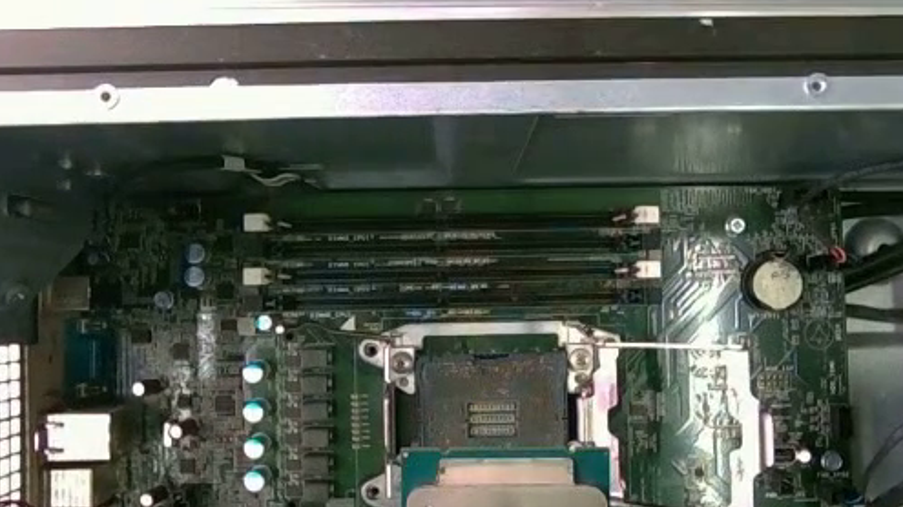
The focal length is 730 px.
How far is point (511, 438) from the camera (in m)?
0.283
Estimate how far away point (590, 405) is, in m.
0.278
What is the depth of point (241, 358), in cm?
28.6
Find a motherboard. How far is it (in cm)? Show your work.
Position in the image: (269, 349)
Edge pixels: (53, 410), (849, 412)
Apparent span = √((849 - 53)² + (412 - 410)²) = 796 px
True span ≈ 30.1 cm
Depth = focal length · true span / apparent span = 730 · 30.1 / 796 = 27.6 cm
